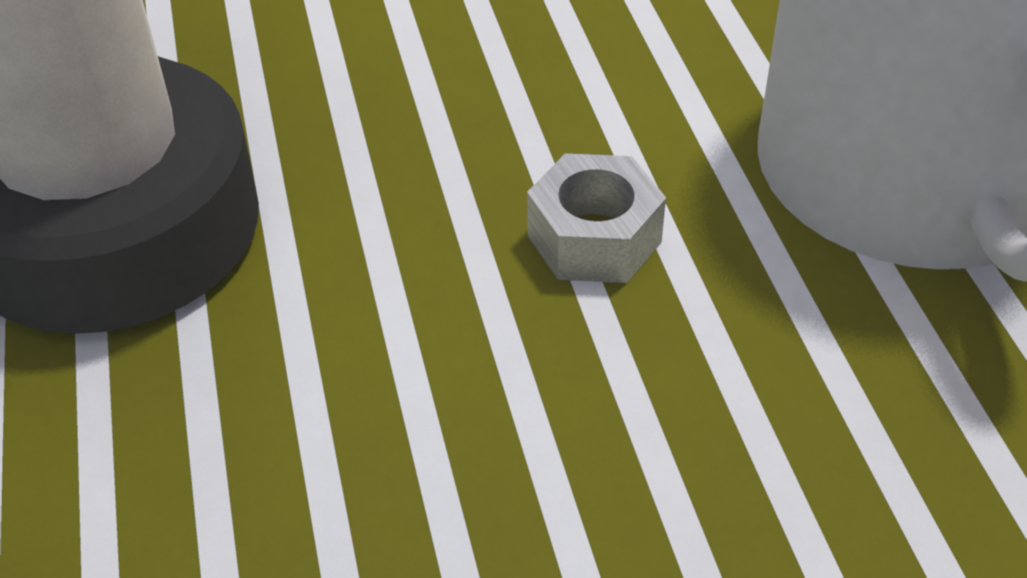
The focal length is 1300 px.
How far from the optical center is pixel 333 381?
0.33 m

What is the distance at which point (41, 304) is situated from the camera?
32.7 centimetres

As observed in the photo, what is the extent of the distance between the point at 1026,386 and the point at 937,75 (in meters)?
0.08

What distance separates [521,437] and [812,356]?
7.8 centimetres

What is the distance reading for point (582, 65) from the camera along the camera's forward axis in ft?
1.35

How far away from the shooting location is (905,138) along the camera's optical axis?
1.058ft

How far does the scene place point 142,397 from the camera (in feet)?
1.07

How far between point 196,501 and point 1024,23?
218 millimetres

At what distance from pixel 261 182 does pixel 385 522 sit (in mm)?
124

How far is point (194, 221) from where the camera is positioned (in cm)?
32.7

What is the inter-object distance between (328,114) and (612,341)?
0.12 meters

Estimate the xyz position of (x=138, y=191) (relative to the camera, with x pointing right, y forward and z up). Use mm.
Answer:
(-94, 325, 24)

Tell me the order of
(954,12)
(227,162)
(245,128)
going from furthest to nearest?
(245,128) > (227,162) > (954,12)

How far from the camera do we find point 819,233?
1.183 feet

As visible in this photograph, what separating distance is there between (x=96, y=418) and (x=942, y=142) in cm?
21.9

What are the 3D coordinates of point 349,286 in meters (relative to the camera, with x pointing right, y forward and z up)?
(-0.044, 0.350, 0.001)

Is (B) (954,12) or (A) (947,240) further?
(A) (947,240)

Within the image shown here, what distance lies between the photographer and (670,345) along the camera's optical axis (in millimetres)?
334

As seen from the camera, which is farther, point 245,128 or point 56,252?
point 245,128

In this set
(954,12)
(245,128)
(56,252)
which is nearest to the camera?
(954,12)

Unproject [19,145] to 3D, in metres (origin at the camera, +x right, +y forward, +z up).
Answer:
(-0.118, 0.311, 0.034)

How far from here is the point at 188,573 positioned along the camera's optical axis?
0.956ft
